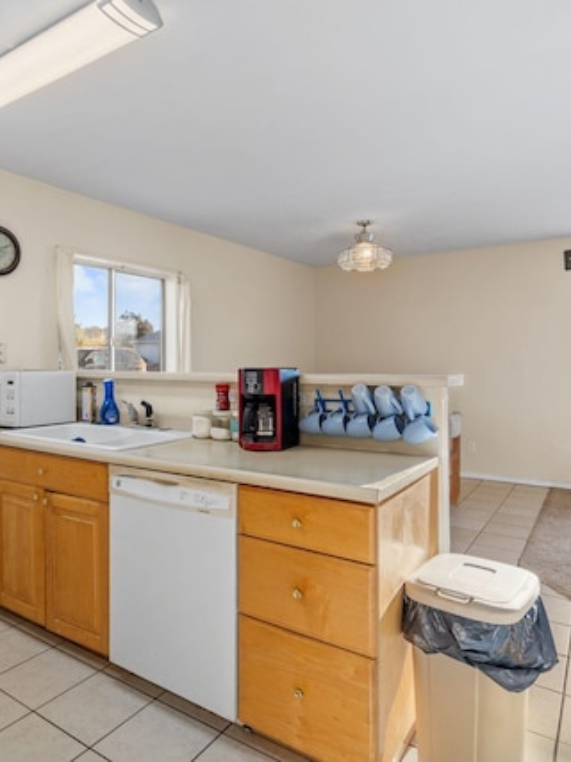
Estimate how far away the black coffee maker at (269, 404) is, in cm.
207.0
